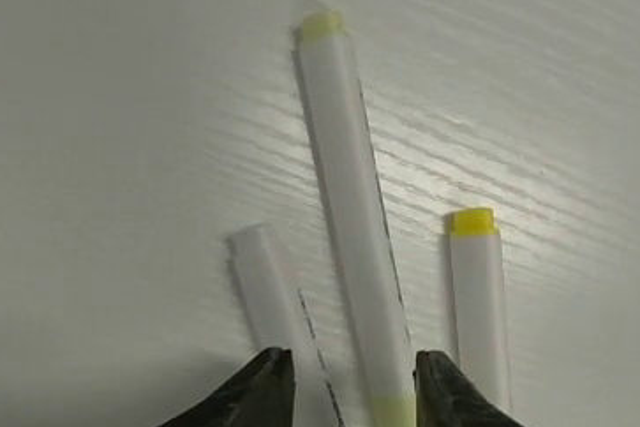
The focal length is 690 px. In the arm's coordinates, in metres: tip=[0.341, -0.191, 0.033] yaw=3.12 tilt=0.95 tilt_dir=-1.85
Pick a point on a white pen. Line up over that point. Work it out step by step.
White pen: pixel (270, 293)
Where the gripper would land: (323, 353)
Gap right in the picture ≈ -0.013 m
Gap up in the picture ≈ 0.015 m
Picture right, in the arm's axes = (cos(yaw), sin(yaw)) = (cos(3.12), sin(3.12)) = (-1.000, 0.022)
Picture up, in the arm's axes = (-sin(yaw), cos(yaw)) = (-0.022, -1.000)
Move = gap right × picture right + gap up × picture up = -0.013 × (-1.000, 0.022) + 0.015 × (-0.022, -1.000) = (0.013, -0.015) m
New position = tip + move = (0.341, -0.191) + (0.013, -0.015) = (0.354, -0.206) m
Distance to move = √(0.013² + (-0.015)²) = 0.01985 m
Lined up before moving (within 0.02 m)? 0.01985 < 0.02, so yes
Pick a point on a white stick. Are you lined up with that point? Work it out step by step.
White stick: pixel (473, 237)
Where the gripper would land: (323, 353)
Gap right in the picture ≈ 0.039 m
Gap up in the picture ≈ 0.030 m
Picture right, in the arm's axes = (cos(yaw), sin(yaw)) = (cos(3.12), sin(3.12)) = (-1.000, 0.022)
Picture up, in the arm's axes = (-sin(yaw), cos(yaw)) = (-0.022, -1.000)
Move = gap right × picture right + gap up × picture up = 0.039 × (-1.000, 0.022) + 0.030 × (-0.022, -1.000) = (-0.040, -0.029) m
New position = tip + move = (0.341, -0.191) + (-0.040, -0.029) = (0.301, -0.220) m
Distance to move = √((-0.040)² + (-0.029)²) = 0.049 m
Lined up (within 0.02 m)? 0.049 ≥ 0.02, so no
